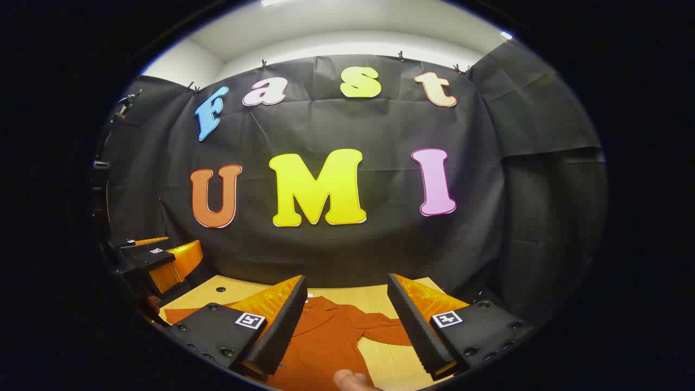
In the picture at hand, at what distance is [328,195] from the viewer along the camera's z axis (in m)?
0.66

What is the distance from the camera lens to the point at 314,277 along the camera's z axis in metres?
0.67

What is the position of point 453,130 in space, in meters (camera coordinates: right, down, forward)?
(0.588, -0.441, 0.779)

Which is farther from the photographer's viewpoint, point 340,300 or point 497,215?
point 497,215

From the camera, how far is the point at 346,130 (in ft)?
2.40

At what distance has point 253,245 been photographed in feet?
2.08

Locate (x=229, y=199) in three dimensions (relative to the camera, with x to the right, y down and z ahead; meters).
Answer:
(-0.498, -0.003, 0.618)

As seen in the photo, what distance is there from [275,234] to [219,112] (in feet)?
2.62

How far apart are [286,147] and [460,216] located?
871 mm

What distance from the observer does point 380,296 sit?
56.9 centimetres

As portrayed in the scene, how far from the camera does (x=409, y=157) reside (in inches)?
28.71

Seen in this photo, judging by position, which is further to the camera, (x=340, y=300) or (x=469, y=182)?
(x=469, y=182)

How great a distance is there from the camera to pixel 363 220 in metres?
0.67

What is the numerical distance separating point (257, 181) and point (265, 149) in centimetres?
15.8

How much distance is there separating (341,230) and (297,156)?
1.235 ft
